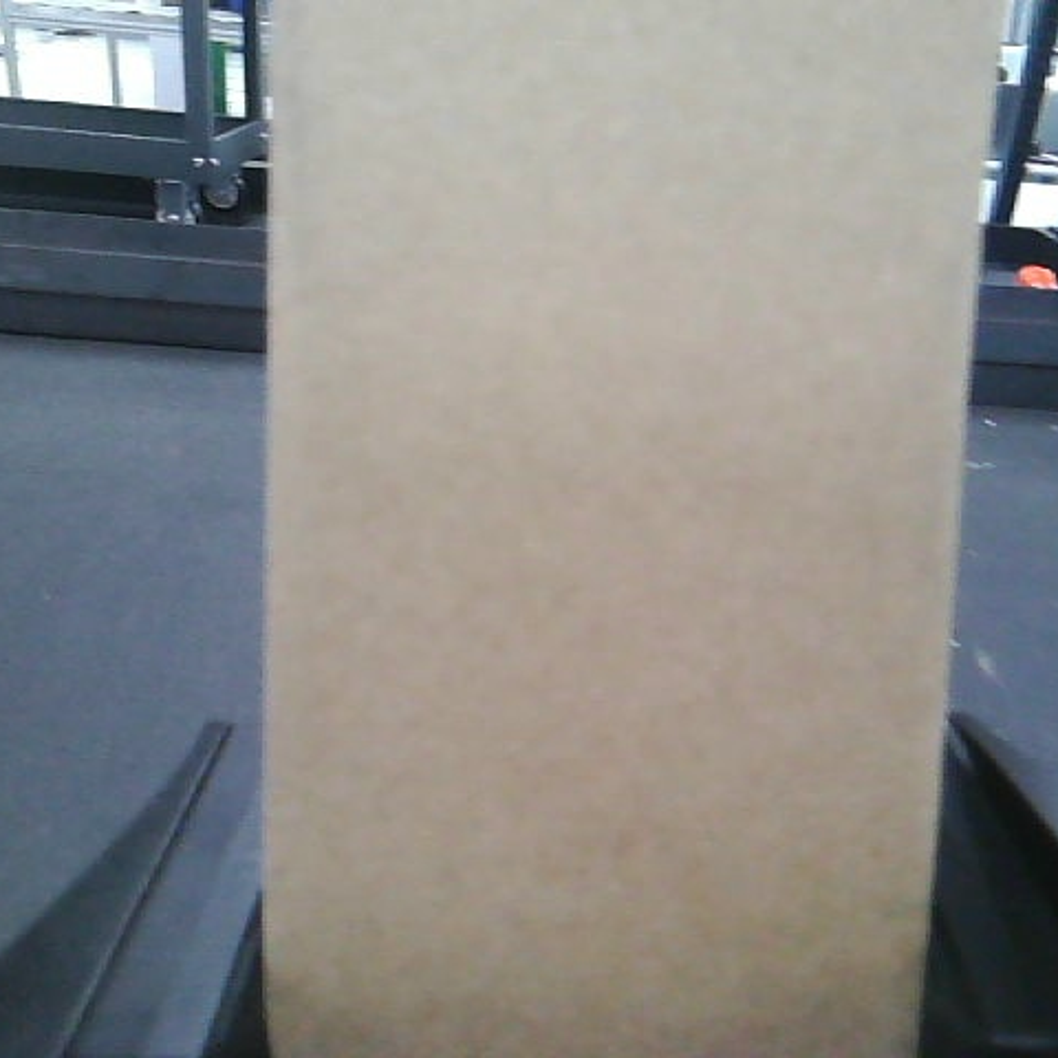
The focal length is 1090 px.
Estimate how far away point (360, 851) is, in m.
0.083
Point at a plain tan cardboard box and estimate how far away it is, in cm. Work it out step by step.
Pixel: (618, 532)
Opposite edges: (268, 526), (958, 531)
Apparent size = sqrt((958 - 268)^2 + (531 - 526)^2) = 690 px
Real size: about 5.2 cm
Depth = focal length * real size / apparent size = 1090 * 5.2 / 690 = 8.2 cm
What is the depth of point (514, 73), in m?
0.077
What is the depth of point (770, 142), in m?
0.074
